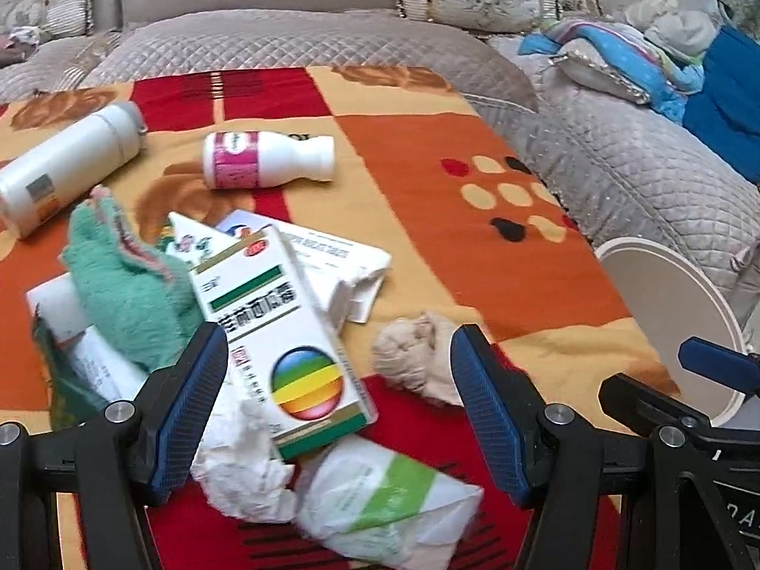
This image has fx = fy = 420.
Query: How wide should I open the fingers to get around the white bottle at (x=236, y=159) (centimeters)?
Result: Approx. 4.6 centimeters.
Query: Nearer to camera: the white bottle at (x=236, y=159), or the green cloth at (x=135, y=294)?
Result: The green cloth.
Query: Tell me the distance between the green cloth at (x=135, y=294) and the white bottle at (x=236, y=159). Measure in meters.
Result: Approx. 0.173 meters.
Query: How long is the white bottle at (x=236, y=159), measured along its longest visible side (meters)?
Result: Approx. 0.110 meters.
